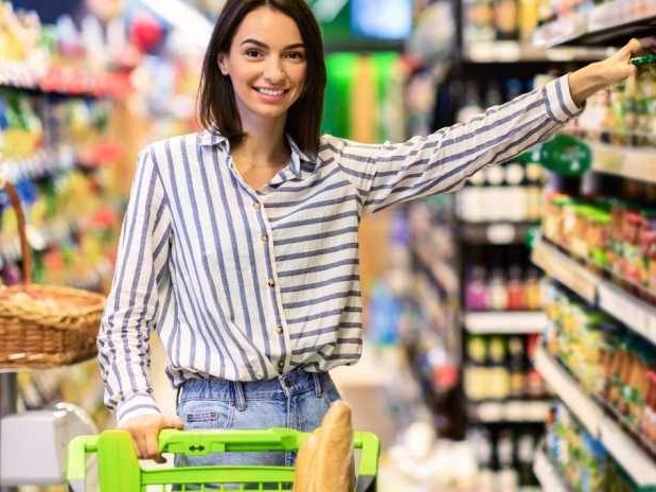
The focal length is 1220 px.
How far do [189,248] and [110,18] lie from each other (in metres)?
7.58

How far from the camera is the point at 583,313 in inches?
141

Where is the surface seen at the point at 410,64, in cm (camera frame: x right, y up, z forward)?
(62, 135, 906)

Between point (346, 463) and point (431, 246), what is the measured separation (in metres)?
5.77

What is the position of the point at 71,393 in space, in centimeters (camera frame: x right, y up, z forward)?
(-139, -80, 656)

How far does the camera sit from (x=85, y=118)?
7656 mm

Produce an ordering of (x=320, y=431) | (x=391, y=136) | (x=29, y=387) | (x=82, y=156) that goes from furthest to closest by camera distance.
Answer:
(x=391, y=136), (x=82, y=156), (x=29, y=387), (x=320, y=431)

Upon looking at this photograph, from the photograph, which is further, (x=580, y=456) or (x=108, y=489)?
(x=580, y=456)

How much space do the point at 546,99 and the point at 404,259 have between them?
7795 mm

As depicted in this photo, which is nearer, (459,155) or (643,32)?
(459,155)

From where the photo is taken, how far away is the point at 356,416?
7.72 meters

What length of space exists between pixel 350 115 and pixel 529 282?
717cm

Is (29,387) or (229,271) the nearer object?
(229,271)

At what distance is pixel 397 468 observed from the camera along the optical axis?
19.3ft

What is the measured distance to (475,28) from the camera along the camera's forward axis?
5840mm

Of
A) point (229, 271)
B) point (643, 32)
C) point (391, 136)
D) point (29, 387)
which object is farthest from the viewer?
point (391, 136)

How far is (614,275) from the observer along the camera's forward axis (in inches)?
123

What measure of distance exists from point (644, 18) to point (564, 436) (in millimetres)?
1727

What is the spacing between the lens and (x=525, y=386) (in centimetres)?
598

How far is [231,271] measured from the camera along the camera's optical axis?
222cm

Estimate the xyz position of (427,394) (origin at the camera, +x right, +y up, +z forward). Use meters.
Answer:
(0.58, -0.87, 7.12)

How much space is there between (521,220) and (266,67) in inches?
151

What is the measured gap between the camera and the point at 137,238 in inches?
87.1
